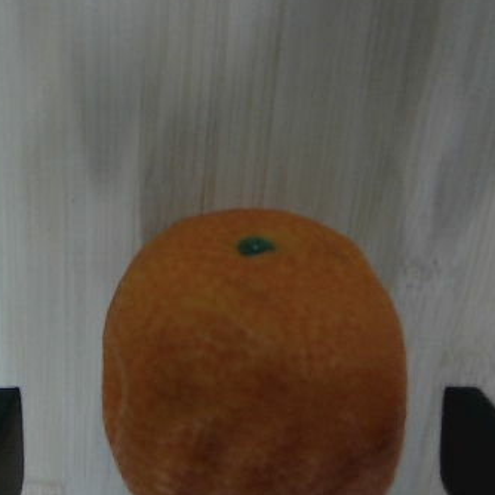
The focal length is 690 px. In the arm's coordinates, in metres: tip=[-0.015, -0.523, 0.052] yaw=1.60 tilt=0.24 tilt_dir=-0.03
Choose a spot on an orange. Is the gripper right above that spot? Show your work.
Orange: pixel (254, 365)
Where the gripper would land: (226, 406)
Error right in the image ≈ 0.004 m
Error up in the image ≈ 0.026 m
Image right, in the arm's axes = (cos(yaw), sin(yaw)) = (cos(1.60), sin(1.60)) = (-0.029, 1.000)
Image up, in the arm's axes = (-sin(yaw), cos(yaw)) = (-1.000, -0.029)
Move = error right * image right + error up * image up = 0.004 * (-0.029, 1.000) + 0.026 * (-1.000, -0.029) = (-0.026, 0.003) m
Target = tip + move = (-0.015, -0.523) + (-0.026, 0.003) = (-0.041, -0.520) m
Distance to move = sqrt((-0.026)^2 + 0.003^2) = 0.026 m
Lined up (within 0.02 m)? 0.026 >= 0.02, so no
